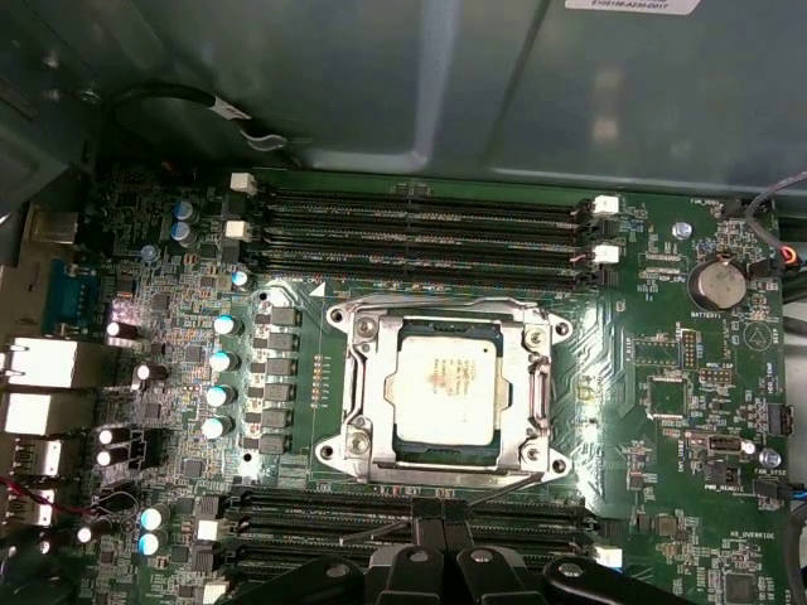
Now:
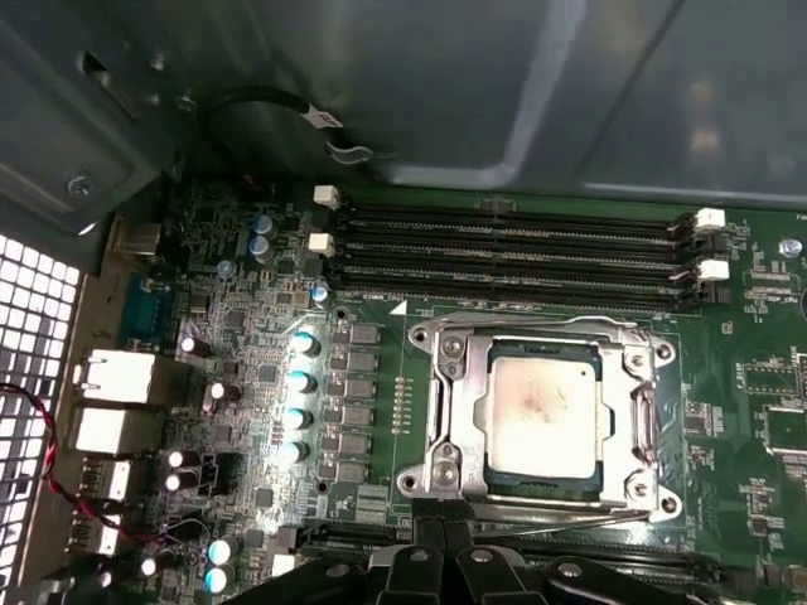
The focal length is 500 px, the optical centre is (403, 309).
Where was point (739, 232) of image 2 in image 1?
[637, 215]
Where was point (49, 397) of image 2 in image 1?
out of view
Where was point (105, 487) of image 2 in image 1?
[38, 464]
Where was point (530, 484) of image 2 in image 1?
[436, 451]
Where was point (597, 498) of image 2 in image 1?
[494, 462]
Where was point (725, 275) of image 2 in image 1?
[615, 259]
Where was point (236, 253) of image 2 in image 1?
[160, 238]
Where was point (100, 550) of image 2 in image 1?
[37, 521]
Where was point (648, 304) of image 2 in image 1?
[550, 284]
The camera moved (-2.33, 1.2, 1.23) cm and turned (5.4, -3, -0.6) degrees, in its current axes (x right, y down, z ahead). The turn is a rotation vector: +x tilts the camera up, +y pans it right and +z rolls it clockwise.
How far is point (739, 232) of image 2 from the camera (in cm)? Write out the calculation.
Same point in image 1: (637, 215)
Lens distortion: small
Corrected for the turn = (637, 215) rotated by (-5.4, 3, 0.6) degrees = (667, 264)
Disparity in x = 667 - 739 = -72 px
Pixels from centre = 667 - 403 = 264 px
Depth = (focal length · move right - pixels from centre · move ahead) / disparity = (500 · (-2.33) - 264 · 1.23) / (-72) = (-1165 - 324.72) / (-72) = -1489.72 / (-72) = 20.7 cm
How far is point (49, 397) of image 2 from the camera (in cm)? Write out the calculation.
Same point in image 1: out of view, so can't triangulate
Depth by eye ≈ 15.8 cm
